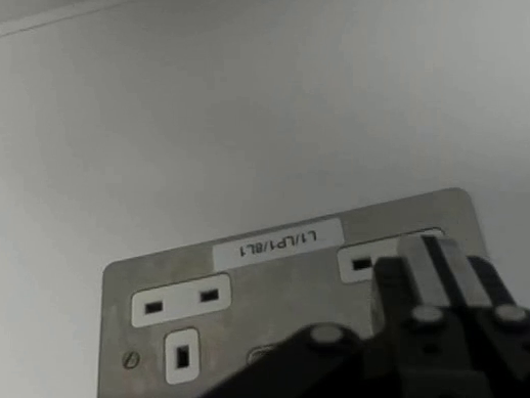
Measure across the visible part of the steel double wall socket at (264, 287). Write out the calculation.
Actual size ~ 15.0 cm
Edge pixels: (98, 365), (468, 194)
Apparent size = sqrt((468 - 98)**2 + (365 - 194)**2) = 408 px
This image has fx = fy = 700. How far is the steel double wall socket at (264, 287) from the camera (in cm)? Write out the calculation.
Depth = focal length * actual size / apparent size = 700 * 15.0 / 408 = 25.7 cm
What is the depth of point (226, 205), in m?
0.284
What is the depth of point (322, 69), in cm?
31.2
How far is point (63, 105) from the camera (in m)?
0.338
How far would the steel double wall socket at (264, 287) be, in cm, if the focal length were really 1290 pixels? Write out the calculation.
Depth = focal length * actual size / apparent size = 1290 * 15.0 / 408 = 47.4 cm
